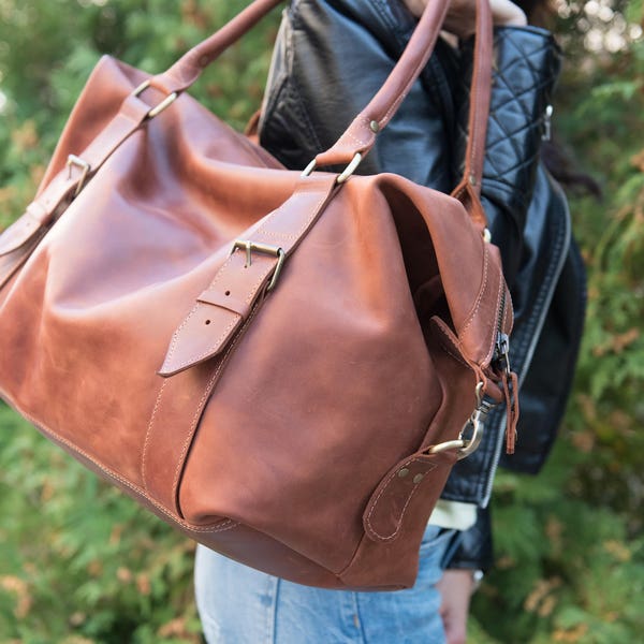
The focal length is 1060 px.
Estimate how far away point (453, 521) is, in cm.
109.9
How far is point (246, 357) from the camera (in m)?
0.867
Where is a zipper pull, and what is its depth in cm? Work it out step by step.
Pixel: (508, 390)
Edges: (502, 333), (513, 453)
Size in pixels = √((513 - 502)² + (453 - 333)²) = 121 px
True size ≈ 10.3 cm
Depth = focal length · true size / size in pixels = 1060 · 10.3 / 121 = 90.2 cm
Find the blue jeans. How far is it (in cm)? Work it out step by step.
Pixel: (317, 610)
Edges: (199, 605), (439, 603)
Size in pixels = √((439 - 199)² + (605 - 603)²) = 240 px
True size ≈ 24.0 cm
Depth = focal length · true size / size in pixels = 1060 · 24.0 / 240 = 106.0 cm
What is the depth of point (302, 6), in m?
1.039
